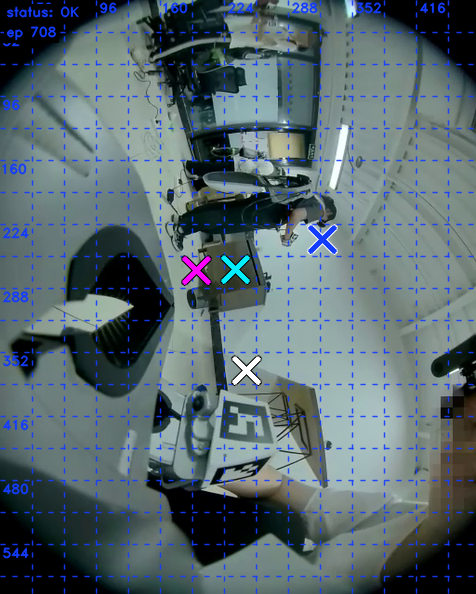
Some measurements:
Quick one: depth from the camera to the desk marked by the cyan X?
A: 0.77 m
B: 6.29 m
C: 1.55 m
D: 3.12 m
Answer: C: 1.55 m
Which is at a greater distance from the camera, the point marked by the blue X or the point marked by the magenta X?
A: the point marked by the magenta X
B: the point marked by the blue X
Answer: B: the point marked by the blue X
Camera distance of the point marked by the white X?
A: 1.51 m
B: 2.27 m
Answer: A: 1.51 m
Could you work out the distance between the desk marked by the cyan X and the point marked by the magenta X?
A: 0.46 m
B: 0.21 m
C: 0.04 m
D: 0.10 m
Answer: A: 0.46 m
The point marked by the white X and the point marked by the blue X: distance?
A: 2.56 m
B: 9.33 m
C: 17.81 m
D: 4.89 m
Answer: A: 2.56 m
